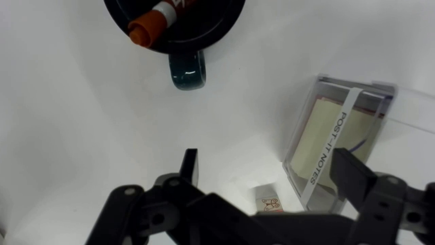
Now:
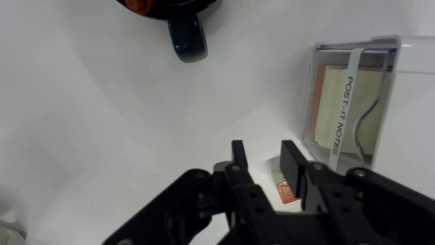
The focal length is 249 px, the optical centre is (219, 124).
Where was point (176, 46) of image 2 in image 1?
[174, 76]
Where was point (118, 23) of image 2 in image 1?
[123, 41]
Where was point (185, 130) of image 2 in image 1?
[175, 149]
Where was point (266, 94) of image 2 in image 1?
[258, 124]
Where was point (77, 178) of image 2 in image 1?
[63, 184]
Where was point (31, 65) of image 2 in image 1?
[33, 70]
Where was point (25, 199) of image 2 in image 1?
[9, 198]
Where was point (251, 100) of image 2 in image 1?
[243, 129]
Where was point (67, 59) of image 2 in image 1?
[69, 68]
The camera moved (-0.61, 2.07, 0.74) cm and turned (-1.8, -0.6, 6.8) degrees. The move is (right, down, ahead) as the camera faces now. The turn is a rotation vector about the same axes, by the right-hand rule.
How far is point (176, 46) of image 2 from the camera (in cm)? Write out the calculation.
Same point in image 1: (174, 76)
Lens distortion: small
Corrected for the turn = (174, 76) rotated by (1.8, 0.6, -6.8) degrees = (171, 74)
Parallax in y = 74 - 46 = 28 px
Pixels from centre = 74 - 124 = -50 px
Depth = (focal length * move down - pixels from centre * move ahead) / parallax = (249 * 2.07 - (-50) * 0.74) / 28 = (515.43 - (-37)) / 28 = 552.43 / 28 = 19.7 cm
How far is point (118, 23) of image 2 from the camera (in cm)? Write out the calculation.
Same point in image 1: (123, 41)
Lens distortion: small
Corrected for the turn = (123, 41) rotated by (1.8, 0.6, -6.8) degrees = (115, 45)
Parallax in y = 45 - 23 = 22 px
Pixels from centre = 45 - 124 = -79 px
Depth = (focal length * move down - pixels from centre * move ahead) / parallax = (249 * 2.07 - (-79) * 0.74) / 22 = (515.43 - (-58.46)) / 22 = 573.89 / 22 = 26.1 cm
